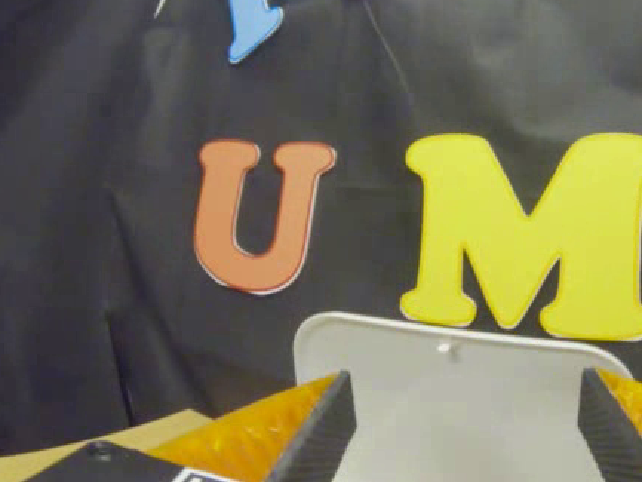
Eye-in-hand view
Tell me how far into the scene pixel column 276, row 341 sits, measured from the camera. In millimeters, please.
821
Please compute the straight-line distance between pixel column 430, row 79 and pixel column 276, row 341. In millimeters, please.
553
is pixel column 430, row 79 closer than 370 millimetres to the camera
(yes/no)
no
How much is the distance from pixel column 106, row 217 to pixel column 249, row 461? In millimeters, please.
1067
